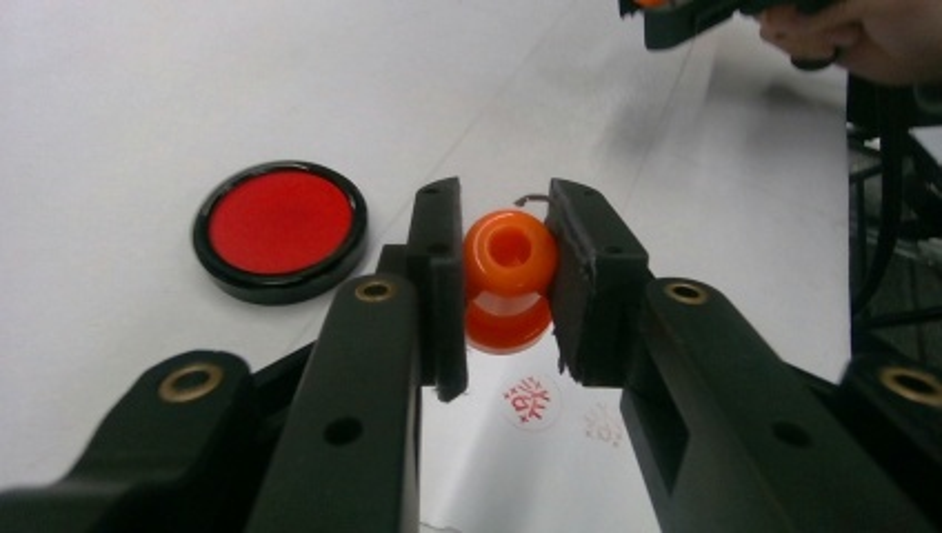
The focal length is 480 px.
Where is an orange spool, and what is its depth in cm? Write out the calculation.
Position in the image: (507, 238)
Edges: (510, 212), (510, 352)
Span in pixels = 352 - 212 = 140 px
True span ≈ 3.0 cm
Depth = focal length * true span / span in pixels = 480 * 3.0 / 140 = 10.3 cm
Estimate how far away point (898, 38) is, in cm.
23.4
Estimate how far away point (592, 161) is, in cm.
25.6
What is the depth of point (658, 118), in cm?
28.6
